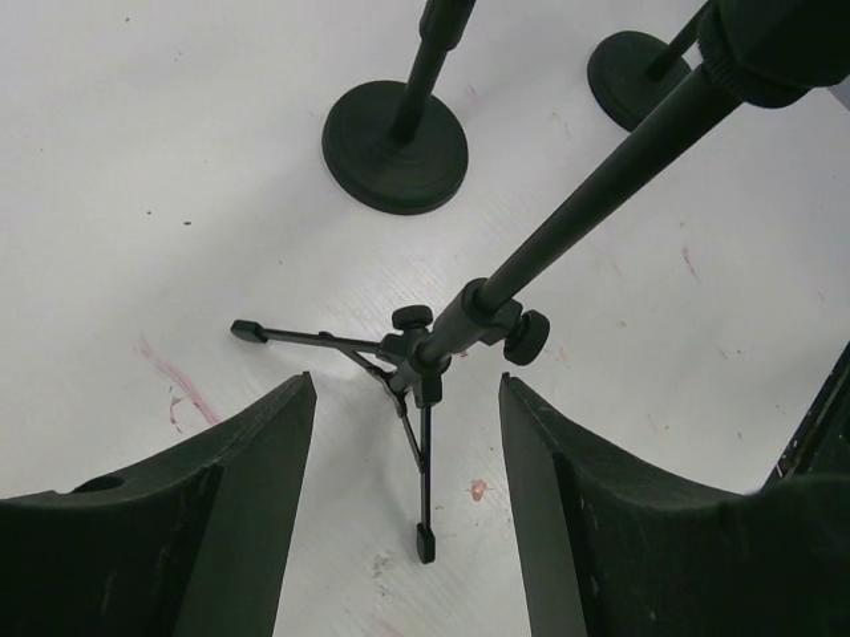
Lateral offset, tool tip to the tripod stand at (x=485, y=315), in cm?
For the tripod stand at (x=485, y=315): 2.6cm right.
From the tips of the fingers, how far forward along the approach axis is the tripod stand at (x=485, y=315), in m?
It's 0.039m.
